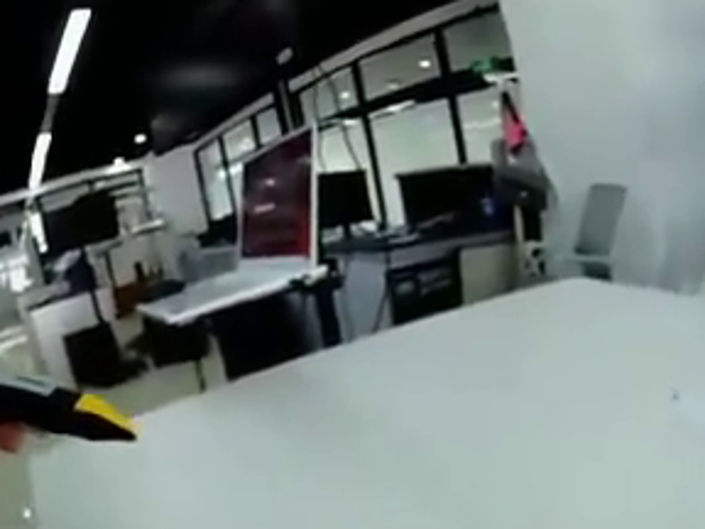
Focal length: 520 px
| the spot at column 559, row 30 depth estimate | 2294 mm |
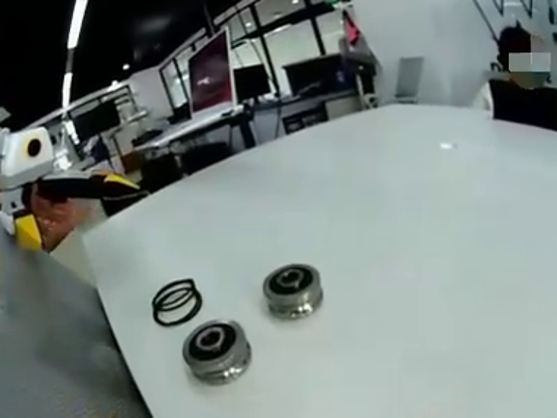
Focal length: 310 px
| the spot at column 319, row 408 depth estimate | 132 mm |
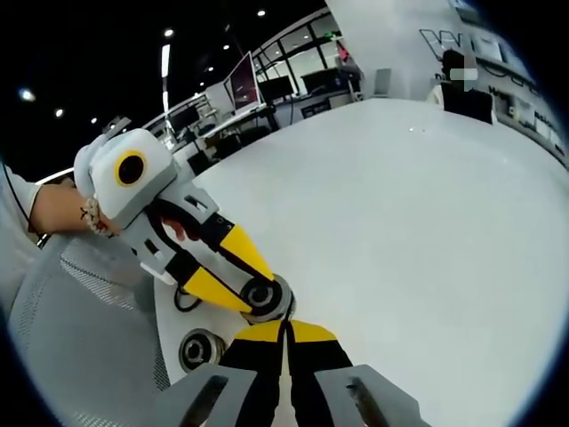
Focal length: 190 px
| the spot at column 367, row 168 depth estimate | 248 mm |
